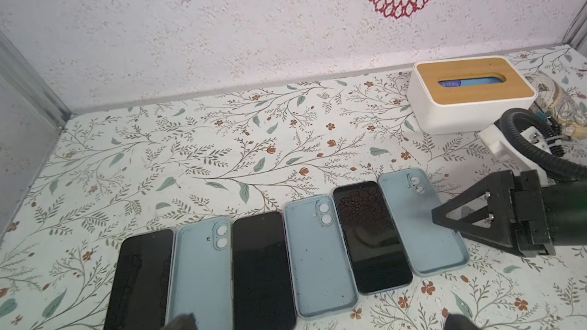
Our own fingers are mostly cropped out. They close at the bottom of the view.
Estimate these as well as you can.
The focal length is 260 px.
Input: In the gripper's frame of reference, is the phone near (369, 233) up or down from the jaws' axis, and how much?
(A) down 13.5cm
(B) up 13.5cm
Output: A
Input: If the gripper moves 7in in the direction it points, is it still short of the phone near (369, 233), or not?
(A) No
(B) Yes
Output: B
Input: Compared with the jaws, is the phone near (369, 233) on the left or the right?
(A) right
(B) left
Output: A
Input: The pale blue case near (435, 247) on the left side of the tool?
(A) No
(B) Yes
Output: A
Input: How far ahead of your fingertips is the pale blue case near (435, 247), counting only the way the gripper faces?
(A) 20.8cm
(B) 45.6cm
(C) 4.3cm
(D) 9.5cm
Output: A
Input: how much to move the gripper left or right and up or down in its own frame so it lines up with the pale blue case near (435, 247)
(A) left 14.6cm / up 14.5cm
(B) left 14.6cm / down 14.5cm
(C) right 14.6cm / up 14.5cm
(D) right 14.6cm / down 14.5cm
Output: D
